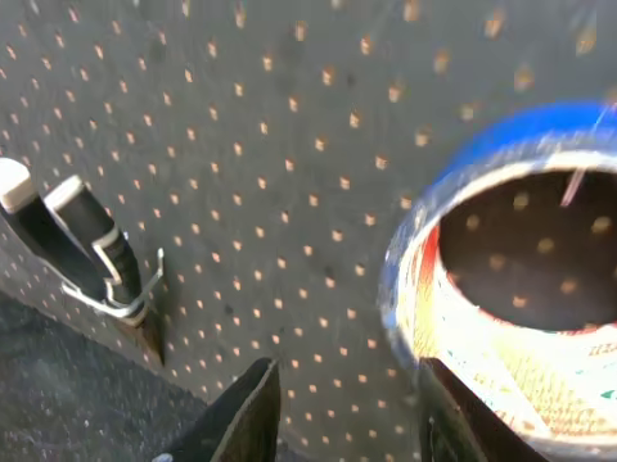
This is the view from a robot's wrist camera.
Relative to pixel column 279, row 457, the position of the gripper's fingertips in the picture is higher.
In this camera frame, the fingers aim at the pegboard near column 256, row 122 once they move up.
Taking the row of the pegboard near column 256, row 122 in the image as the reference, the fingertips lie below it.
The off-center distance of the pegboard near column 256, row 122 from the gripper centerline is 4.1 centimeters left.
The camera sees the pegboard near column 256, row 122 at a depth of 18.0 centimeters.
